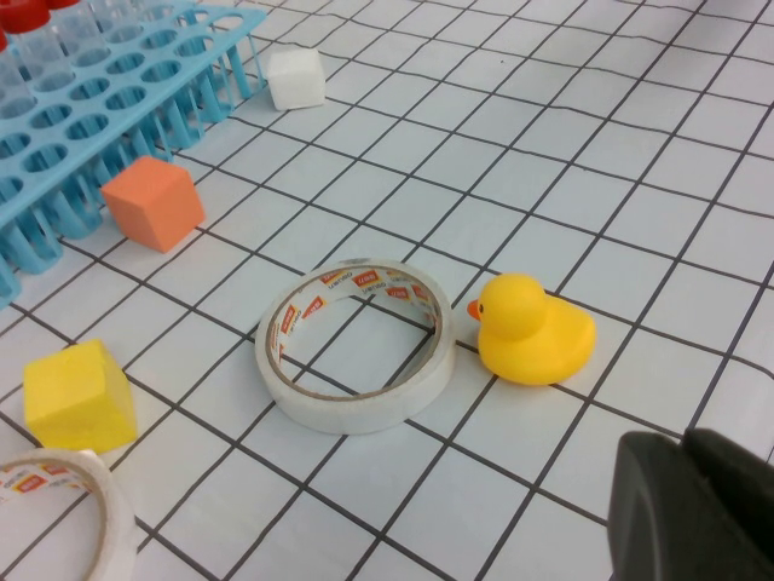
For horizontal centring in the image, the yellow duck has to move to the left.
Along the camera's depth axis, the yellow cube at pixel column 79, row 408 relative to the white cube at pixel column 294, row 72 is closer.
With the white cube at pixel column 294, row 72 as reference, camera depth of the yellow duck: closer.
